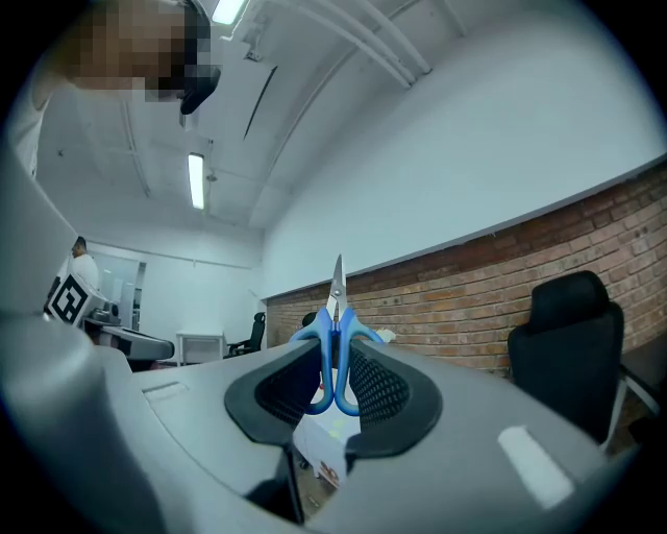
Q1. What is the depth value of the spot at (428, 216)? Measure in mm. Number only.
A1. 699

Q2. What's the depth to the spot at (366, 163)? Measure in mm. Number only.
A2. 1120

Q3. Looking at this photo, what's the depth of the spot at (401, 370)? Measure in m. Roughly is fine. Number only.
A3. 0.06

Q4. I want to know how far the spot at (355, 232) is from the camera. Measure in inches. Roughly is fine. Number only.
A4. 44

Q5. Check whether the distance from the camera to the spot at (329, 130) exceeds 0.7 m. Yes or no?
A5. yes

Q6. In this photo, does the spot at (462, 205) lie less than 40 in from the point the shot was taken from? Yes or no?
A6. yes

